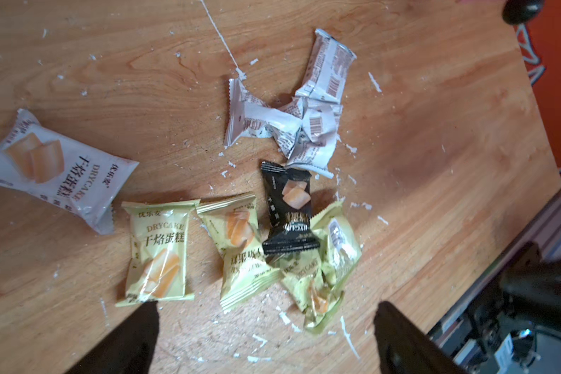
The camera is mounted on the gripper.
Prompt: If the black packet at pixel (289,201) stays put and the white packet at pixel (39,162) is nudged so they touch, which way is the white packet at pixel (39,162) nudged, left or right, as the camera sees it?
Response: right

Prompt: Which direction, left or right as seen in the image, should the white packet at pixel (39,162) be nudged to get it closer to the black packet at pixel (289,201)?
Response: right

